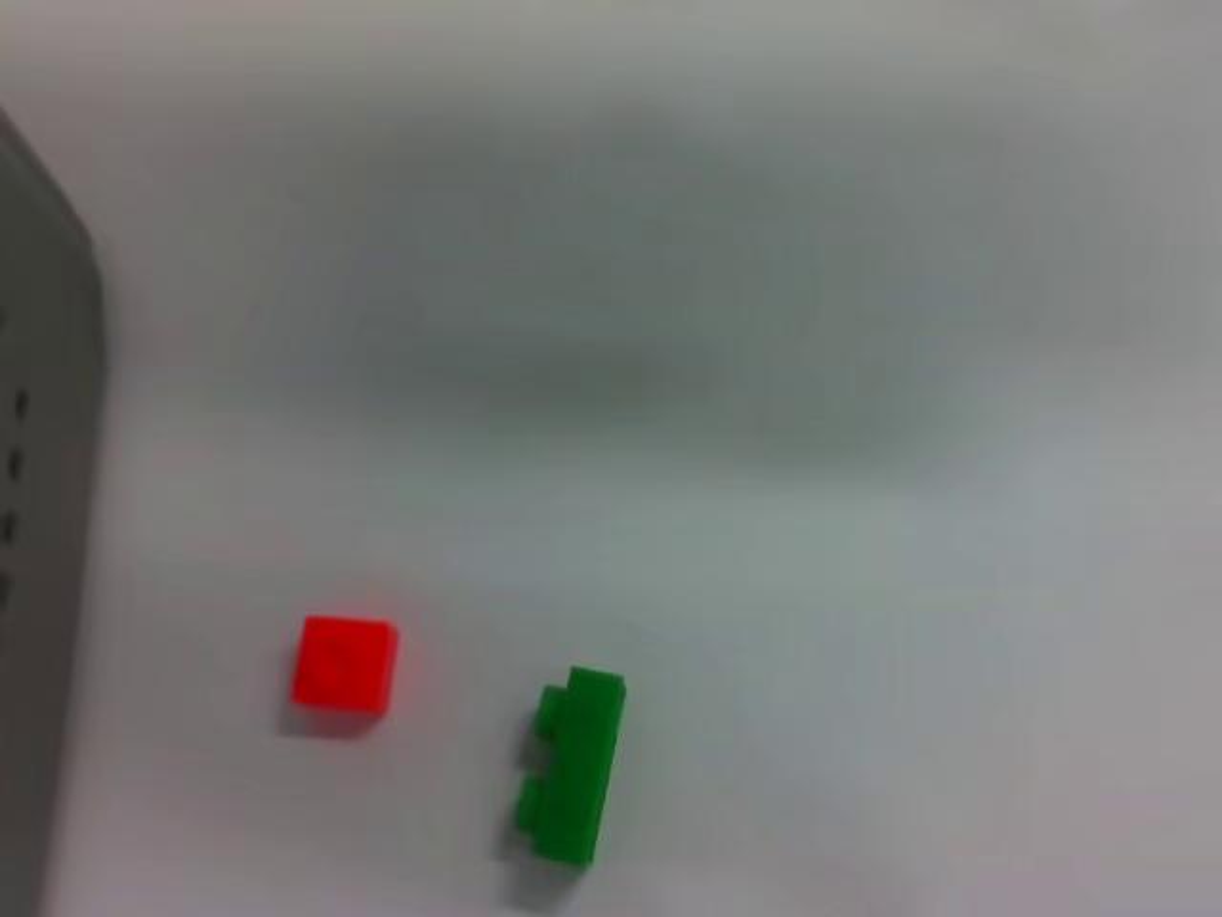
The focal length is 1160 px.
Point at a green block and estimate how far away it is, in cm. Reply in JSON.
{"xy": [562, 801], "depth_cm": 20.1}
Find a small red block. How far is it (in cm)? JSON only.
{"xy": [346, 658], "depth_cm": 21.3}
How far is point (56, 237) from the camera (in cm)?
21.0
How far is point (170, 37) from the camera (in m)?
0.27
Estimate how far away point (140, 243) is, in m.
0.25
